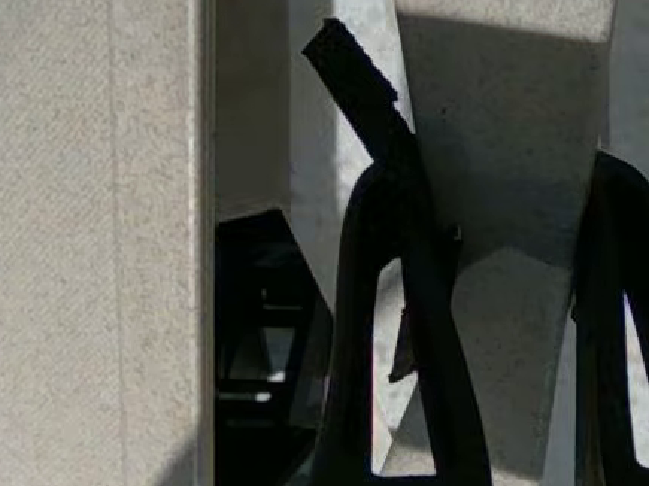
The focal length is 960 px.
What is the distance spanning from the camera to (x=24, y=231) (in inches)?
7.23

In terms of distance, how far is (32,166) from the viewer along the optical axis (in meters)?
0.179

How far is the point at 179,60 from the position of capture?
160 mm

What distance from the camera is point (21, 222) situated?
0.602ft

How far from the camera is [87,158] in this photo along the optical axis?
0.569 feet

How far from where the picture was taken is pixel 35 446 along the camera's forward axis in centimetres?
19.8

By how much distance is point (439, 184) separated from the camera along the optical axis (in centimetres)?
12.6

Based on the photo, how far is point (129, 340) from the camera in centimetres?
18.1

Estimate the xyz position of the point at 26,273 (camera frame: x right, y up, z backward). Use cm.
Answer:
(-5.6, -0.6, -18.6)

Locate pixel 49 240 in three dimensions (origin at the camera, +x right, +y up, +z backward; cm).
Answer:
(-5.1, 0.0, -18.2)

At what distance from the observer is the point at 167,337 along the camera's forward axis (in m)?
0.177

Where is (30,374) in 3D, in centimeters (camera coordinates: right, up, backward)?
(-5.7, -2.6, -19.3)
